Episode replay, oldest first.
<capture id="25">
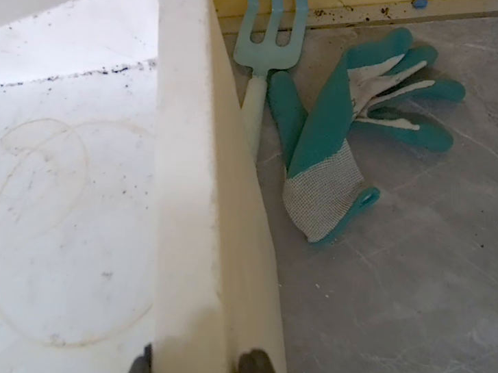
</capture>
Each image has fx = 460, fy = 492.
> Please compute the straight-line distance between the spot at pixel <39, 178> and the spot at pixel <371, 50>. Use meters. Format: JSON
{"result_m": 0.296}
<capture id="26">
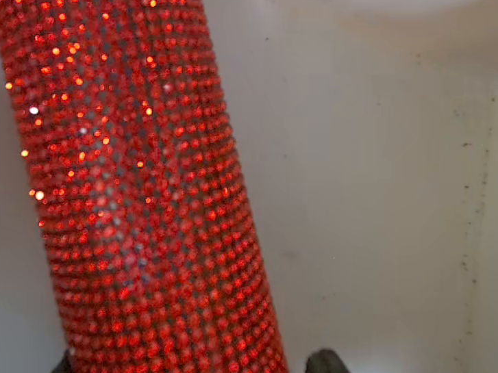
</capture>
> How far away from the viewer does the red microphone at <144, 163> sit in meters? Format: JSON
{"result_m": 0.072}
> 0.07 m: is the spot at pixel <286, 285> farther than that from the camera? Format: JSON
{"result": true}
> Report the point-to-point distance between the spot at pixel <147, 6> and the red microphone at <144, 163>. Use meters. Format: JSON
{"result_m": 0.024}
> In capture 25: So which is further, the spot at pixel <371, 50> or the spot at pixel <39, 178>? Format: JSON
{"result": "spot at pixel <371, 50>"}
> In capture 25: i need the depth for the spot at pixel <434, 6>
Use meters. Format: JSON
{"result_m": 0.436}
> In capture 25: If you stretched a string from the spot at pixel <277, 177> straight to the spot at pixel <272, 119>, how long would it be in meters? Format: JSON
{"result_m": 0.050}
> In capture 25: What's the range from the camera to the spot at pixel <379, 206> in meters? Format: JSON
{"result_m": 0.374}
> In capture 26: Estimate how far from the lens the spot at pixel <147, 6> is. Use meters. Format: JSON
{"result_m": 0.070}
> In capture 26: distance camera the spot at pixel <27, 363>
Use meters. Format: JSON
{"result_m": 0.110}
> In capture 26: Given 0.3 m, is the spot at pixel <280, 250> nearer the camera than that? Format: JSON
{"result": true}
